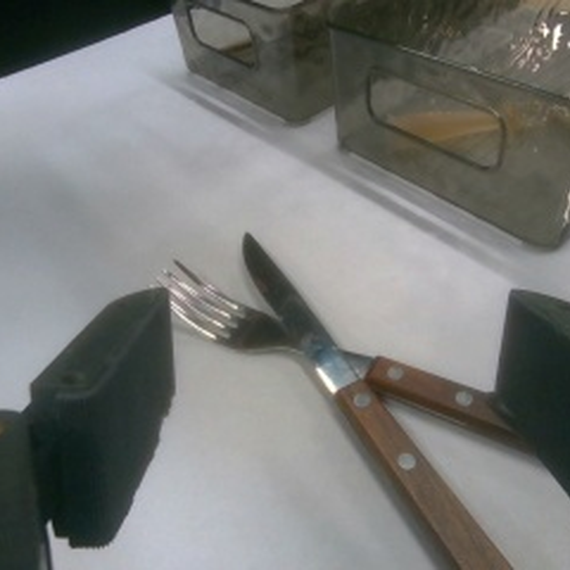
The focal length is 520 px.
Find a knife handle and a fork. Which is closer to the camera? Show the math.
Knife handle: pixel (421, 485), depth ≈ 16.7 cm
Fork: pixel (231, 324), depth ≈ 23.8 cm
Depths: 16.7 < 23.8
Closer to the camera: knife handle
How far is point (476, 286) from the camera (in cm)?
23.7
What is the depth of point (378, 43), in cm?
25.1
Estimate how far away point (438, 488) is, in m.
0.167
